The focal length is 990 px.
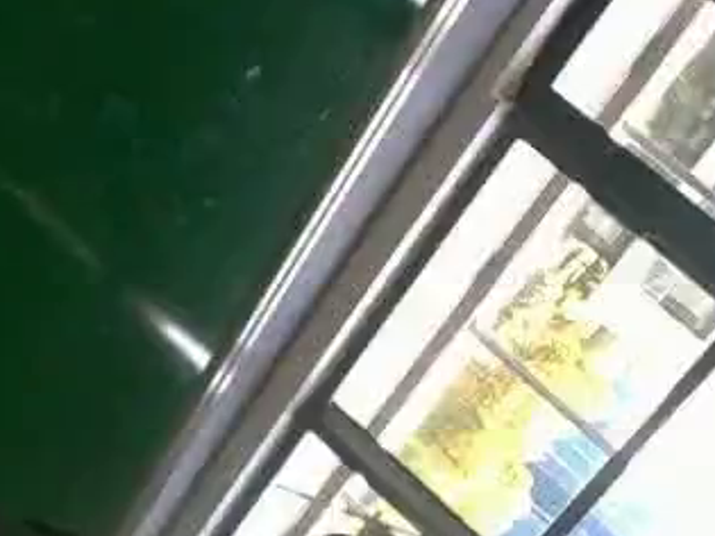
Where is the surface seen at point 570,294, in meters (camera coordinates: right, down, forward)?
(0.704, 0.085, 3.179)

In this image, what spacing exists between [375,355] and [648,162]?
1.181 m

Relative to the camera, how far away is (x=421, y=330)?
136.00 inches

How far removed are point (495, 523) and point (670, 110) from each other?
1.499 m

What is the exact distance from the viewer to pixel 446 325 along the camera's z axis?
3.408 meters

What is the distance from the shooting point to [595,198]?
121.16 inches

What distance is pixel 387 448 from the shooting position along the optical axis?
3536 mm

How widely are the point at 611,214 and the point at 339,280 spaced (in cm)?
90.6

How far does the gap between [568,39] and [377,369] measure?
130.9cm

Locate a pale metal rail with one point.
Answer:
[402, 126]

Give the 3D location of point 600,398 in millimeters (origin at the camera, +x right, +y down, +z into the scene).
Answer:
(800, 427, 3141)

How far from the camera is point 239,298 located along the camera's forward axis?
98.9 centimetres

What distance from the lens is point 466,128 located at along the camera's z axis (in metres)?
3.053

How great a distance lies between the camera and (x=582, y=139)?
10.134ft

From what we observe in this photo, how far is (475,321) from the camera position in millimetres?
3349
